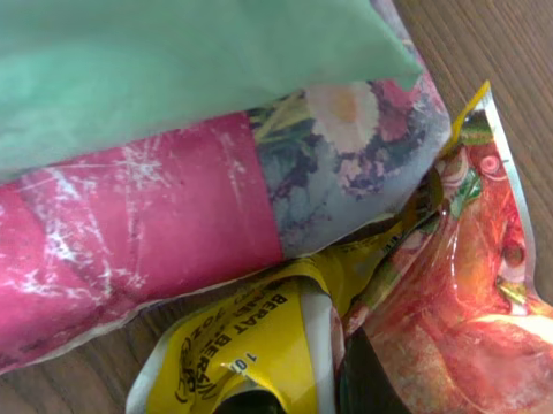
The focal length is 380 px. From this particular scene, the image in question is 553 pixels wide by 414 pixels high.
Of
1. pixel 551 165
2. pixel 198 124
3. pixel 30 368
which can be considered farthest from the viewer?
pixel 551 165

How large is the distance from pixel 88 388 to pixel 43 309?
53 millimetres

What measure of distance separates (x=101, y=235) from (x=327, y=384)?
47mm

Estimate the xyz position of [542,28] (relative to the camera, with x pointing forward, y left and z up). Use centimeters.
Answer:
(16.3, -12.4, 8.4)

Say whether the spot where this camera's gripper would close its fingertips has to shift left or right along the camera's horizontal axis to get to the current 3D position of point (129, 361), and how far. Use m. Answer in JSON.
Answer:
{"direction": "left", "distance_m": 0.044}

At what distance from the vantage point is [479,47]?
0.496 ft

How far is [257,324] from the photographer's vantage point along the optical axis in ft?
0.26

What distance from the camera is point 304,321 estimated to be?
0.08 meters

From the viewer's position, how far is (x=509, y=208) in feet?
0.41

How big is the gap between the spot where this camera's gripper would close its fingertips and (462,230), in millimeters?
67

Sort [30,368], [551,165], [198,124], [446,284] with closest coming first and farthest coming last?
1. [198,124]
2. [30,368]
3. [446,284]
4. [551,165]

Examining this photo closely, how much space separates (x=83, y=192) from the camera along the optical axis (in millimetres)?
51

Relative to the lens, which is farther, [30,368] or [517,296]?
[517,296]

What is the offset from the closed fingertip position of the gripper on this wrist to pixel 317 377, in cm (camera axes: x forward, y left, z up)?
(-2.5, 0.0, 0.3)

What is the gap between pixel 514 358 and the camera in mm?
116

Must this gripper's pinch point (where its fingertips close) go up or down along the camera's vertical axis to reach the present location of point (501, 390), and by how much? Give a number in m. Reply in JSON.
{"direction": "down", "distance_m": 0.024}

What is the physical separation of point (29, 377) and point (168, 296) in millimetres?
55

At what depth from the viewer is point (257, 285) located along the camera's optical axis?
90 millimetres

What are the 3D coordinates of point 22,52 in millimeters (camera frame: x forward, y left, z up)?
(49, 32, 20)

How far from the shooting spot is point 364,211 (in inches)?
2.75

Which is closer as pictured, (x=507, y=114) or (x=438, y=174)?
(x=438, y=174)

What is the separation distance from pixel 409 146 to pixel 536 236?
0.10 m

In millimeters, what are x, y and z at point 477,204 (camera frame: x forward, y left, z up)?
(124, -69, 1)

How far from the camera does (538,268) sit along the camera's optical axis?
0.13 metres

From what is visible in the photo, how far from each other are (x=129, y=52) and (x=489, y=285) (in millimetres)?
124

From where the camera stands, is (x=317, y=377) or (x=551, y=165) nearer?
(x=317, y=377)

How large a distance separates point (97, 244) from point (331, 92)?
42 millimetres
